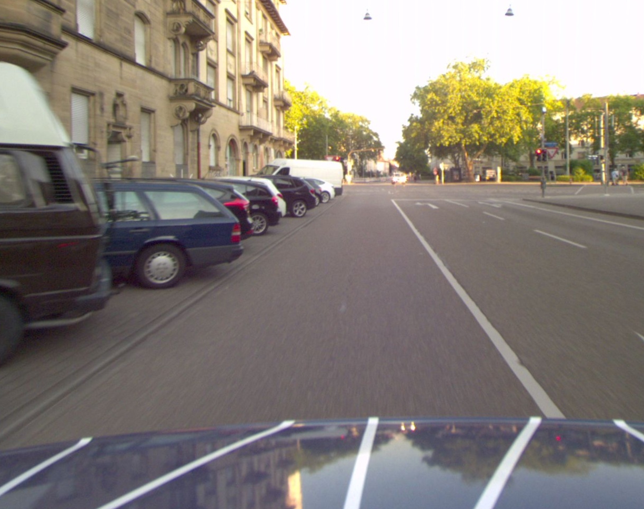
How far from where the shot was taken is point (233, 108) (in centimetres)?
3062

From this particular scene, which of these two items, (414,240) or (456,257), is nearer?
(456,257)

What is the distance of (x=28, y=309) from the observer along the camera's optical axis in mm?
4088

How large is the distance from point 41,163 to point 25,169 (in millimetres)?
133

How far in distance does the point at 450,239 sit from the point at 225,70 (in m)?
21.6

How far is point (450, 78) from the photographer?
234 ft

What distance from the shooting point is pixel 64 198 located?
13.5 feet

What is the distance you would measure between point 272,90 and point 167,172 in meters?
22.1

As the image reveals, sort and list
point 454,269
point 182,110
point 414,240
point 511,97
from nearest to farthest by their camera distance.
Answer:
point 454,269 < point 414,240 < point 182,110 < point 511,97

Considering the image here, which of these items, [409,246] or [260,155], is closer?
[409,246]

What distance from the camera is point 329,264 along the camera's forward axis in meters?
9.23

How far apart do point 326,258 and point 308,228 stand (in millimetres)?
6203

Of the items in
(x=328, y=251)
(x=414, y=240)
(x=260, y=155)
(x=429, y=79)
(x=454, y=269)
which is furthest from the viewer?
(x=429, y=79)

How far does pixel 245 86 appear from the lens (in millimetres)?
32450

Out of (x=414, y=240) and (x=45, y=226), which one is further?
(x=414, y=240)

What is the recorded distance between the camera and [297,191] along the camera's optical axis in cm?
1789

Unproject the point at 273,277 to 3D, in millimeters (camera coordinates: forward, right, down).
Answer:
(8304, -751, 338)

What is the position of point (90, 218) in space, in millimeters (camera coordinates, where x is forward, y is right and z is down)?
(4918, -2204, -382)

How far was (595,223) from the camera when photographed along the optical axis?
1410cm

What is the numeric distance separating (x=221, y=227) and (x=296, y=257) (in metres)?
2.95

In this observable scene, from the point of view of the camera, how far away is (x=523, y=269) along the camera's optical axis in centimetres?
776

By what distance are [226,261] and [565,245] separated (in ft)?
23.5

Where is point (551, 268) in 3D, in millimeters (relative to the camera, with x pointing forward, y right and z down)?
(7748, 3857, 231)
